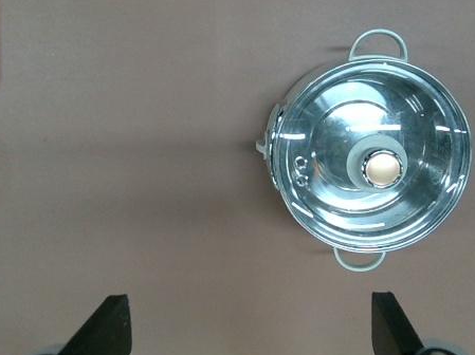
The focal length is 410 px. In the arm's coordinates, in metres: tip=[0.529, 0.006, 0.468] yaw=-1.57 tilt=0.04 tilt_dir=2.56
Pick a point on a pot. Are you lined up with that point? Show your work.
Pot: at (371, 164)
Going straight down, the gripper lands at: (274, 155)
Gap right in the picture ≈ 0.109 m
Gap up in the picture ≈ 0.000 m
Picture right, in the arm's axes = (cos(yaw), sin(yaw)) = (cos(-1.57), sin(-1.57)) = (0.001, -1.000)
Picture up, in the arm's axes = (-sin(yaw), cos(yaw)) = (1.000, 0.001)
Move = gap right × picture right + gap up × picture up = 0.109 × (0.001, -1.000) + 0.000 × (1.000, 0.001) = (0.000, -0.109) m
Target = tip + move = (0.529, 0.006) + (0.000, -0.109) = (0.529, -0.103) m
Distance to move = √(0.000² + (-0.109)²) = 0.109 m
Lined up (within 0.02 m)? 0.109 ≥ 0.02, so no
